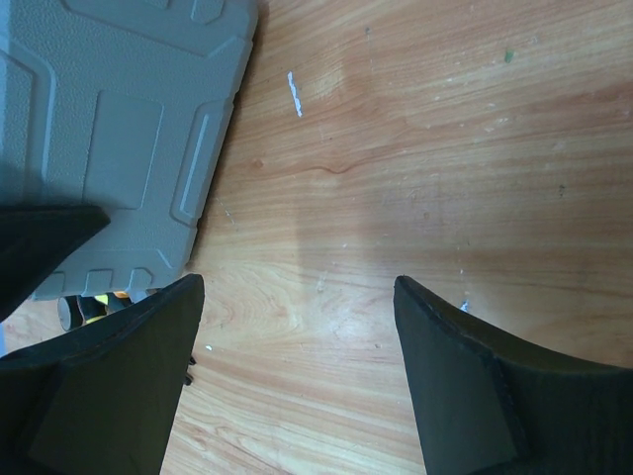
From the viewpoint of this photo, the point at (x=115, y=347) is 8.4 centimetres away.
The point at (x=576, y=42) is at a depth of 13.0 centimetres.
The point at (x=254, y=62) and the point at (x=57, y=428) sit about 21.2 centimetres from each other.
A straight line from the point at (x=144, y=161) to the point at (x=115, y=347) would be 15.6 centimetres long.
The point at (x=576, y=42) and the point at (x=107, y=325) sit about 17.0 centimetres from each other.
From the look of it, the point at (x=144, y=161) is 21.5 centimetres from the camera.
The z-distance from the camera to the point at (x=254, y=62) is 22.8 centimetres.
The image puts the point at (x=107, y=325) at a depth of 9.4 centimetres.
